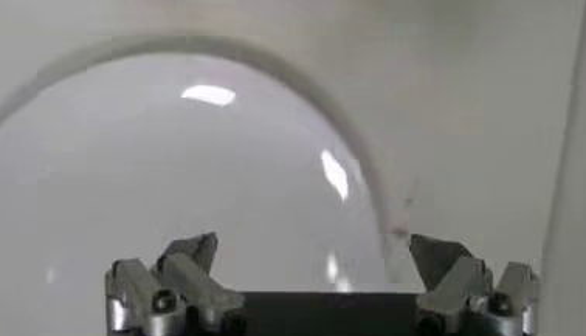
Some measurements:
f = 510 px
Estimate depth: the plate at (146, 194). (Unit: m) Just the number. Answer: 0.372
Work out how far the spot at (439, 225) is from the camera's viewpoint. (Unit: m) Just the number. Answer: 0.438
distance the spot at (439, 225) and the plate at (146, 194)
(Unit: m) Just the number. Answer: 0.243
